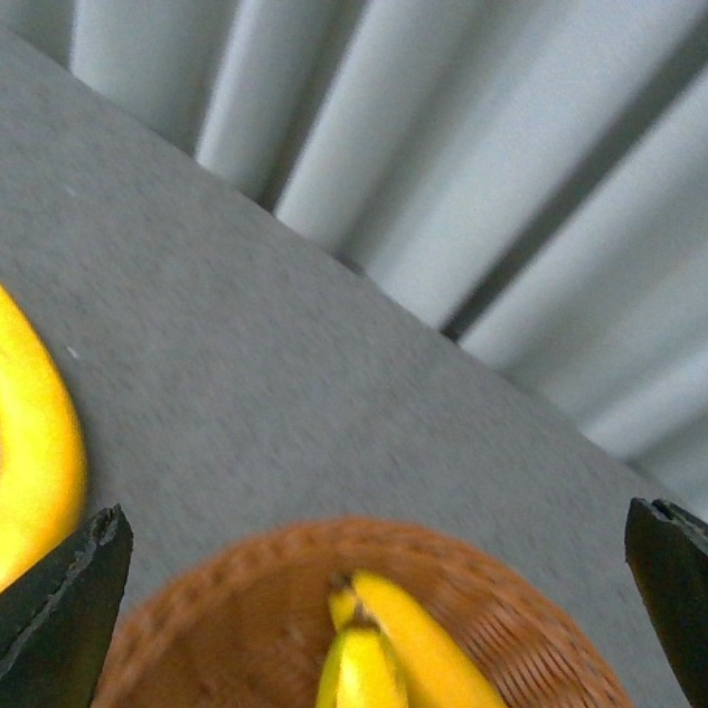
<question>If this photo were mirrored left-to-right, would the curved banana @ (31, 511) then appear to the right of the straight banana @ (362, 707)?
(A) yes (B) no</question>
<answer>A</answer>
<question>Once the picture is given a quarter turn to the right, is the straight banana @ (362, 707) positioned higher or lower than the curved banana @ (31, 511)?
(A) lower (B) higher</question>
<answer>A</answer>
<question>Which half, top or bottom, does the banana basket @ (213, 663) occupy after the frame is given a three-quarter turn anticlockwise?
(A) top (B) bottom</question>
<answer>A</answer>
